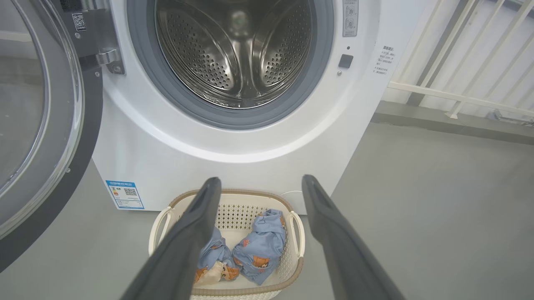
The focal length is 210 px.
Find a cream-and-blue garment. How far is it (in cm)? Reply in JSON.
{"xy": [258, 249], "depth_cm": 43.5}
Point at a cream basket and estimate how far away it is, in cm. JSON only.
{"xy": [243, 203], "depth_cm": 51.9}
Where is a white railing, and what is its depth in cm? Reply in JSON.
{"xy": [481, 68], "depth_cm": 109.7}
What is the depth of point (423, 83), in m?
1.208
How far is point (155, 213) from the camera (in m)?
0.561
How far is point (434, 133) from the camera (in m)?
1.237
